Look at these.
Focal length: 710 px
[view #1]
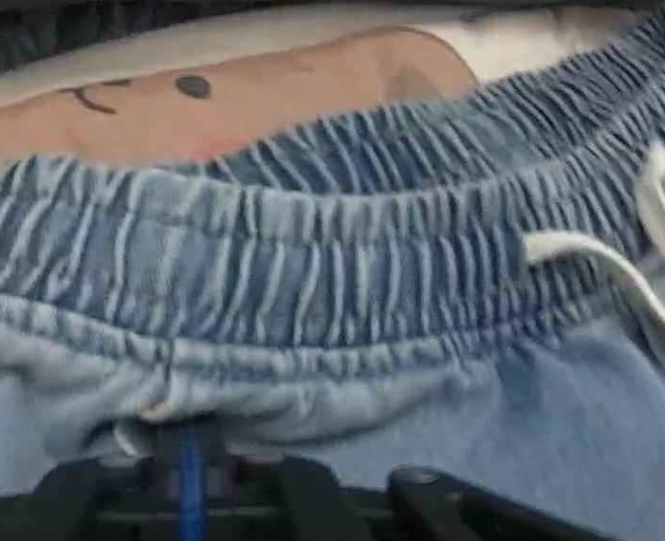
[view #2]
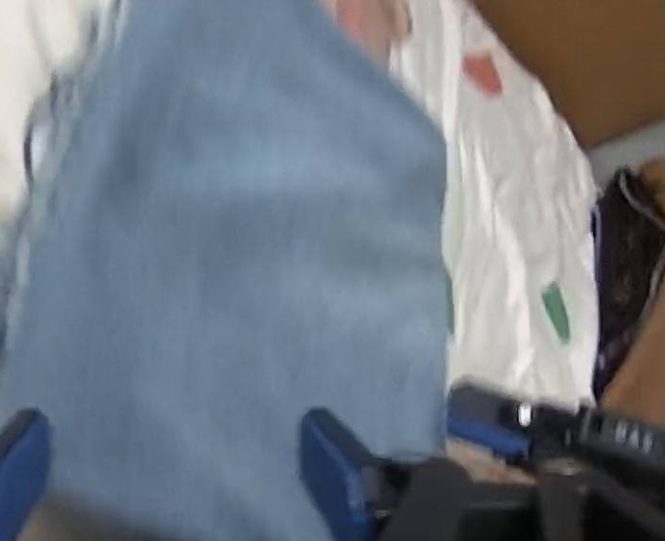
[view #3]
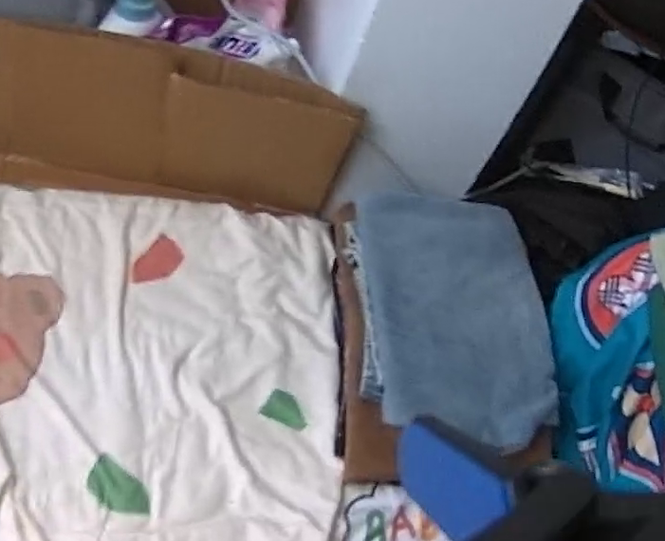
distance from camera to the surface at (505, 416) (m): 0.739
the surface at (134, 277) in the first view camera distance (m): 0.137
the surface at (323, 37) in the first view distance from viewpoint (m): 0.229
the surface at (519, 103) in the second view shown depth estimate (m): 0.689
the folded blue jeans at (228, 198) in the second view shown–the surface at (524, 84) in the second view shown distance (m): 0.537
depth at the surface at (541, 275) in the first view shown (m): 0.177
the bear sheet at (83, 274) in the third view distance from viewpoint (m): 0.807
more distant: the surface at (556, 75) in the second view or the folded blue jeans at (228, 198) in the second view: surface at (556, 75) in the second view
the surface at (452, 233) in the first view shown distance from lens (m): 0.168
